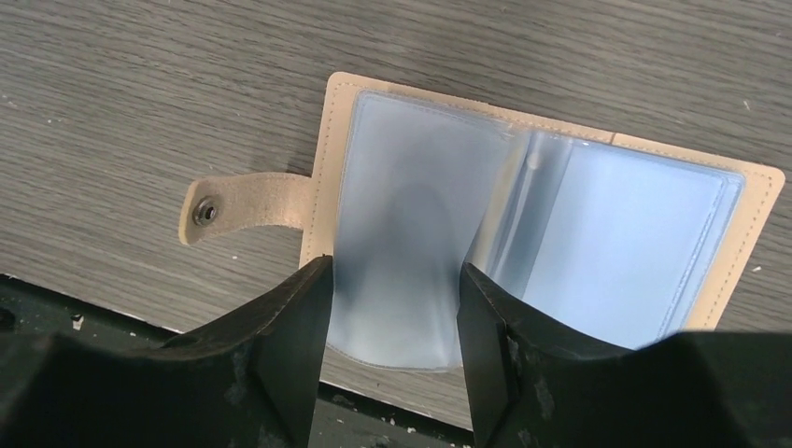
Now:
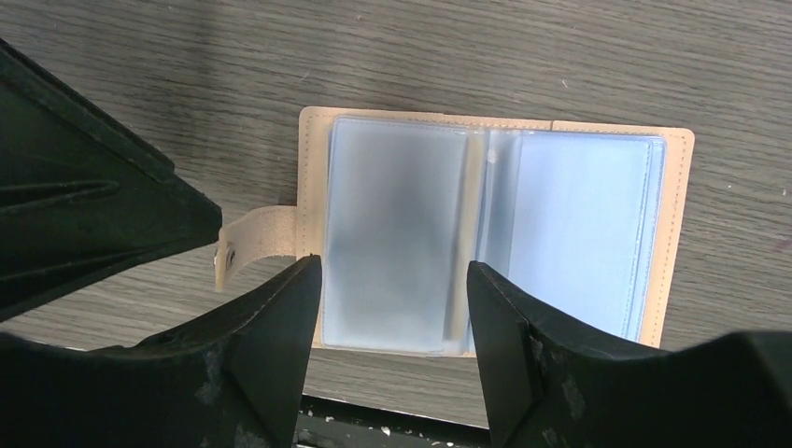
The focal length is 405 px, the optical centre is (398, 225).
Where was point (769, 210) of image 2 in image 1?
out of view
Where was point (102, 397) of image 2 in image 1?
on the gripper
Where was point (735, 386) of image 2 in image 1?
on the gripper
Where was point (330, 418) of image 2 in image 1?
[412, 429]
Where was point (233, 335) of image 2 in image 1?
on the gripper
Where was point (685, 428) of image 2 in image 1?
on the gripper
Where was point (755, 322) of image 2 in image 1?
out of view
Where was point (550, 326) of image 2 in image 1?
on the gripper
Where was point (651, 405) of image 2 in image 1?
on the gripper
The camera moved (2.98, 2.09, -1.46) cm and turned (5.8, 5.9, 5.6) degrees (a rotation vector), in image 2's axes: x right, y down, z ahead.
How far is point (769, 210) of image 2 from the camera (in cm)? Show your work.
In image 1: out of view, so can't triangulate
Estimated depth: about 16.9 cm
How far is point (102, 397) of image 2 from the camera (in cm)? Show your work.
In image 1: it moves with the camera, so can't triangulate
Estimated depth: about 4.6 cm
